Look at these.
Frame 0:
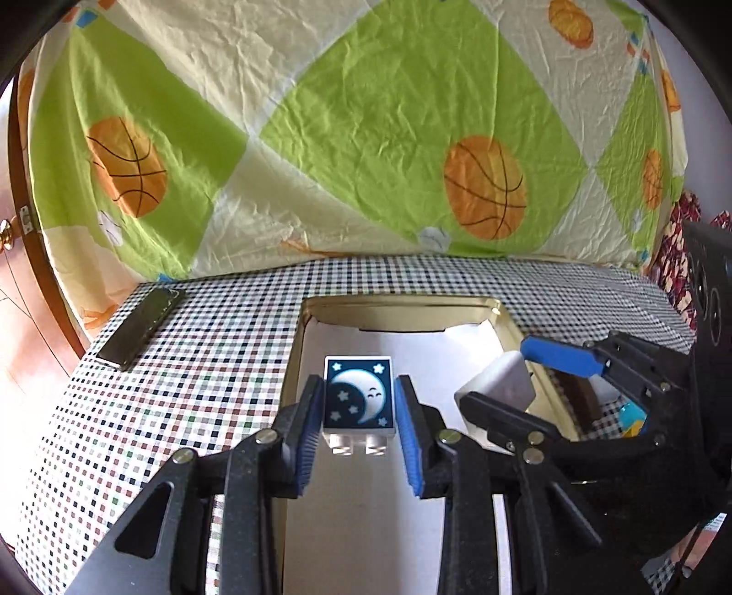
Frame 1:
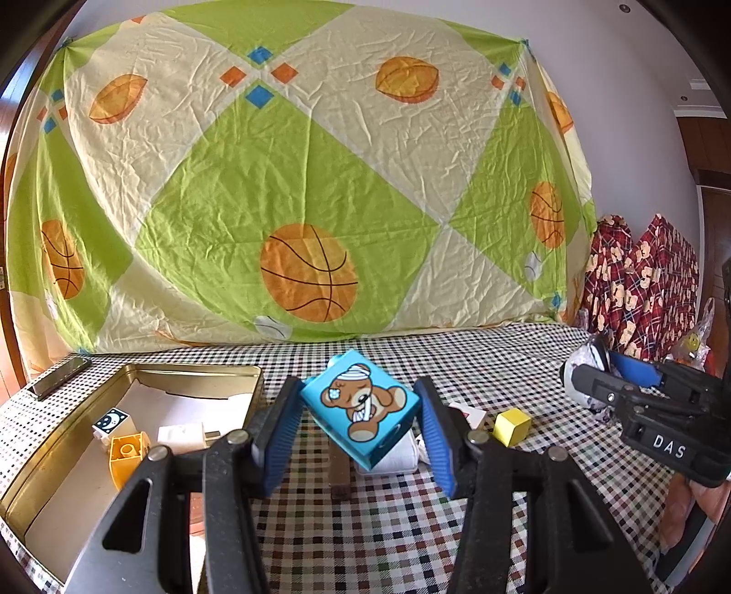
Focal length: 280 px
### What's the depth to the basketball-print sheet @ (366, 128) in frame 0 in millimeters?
280

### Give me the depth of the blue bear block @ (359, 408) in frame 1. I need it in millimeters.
100

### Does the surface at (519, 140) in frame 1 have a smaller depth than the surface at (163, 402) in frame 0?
no

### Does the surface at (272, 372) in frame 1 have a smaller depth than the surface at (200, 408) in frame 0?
no

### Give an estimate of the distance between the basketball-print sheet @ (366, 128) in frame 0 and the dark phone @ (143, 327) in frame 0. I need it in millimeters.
368

